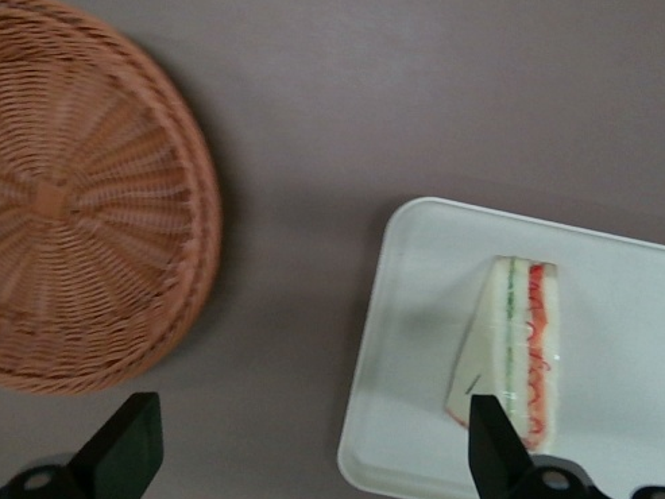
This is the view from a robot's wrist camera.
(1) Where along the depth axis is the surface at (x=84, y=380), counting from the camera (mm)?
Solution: Estimated at 413 mm.
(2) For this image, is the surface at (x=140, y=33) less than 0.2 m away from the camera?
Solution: No
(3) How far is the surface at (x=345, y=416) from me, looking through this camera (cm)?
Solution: It's roughly 44.9 cm from the lens.
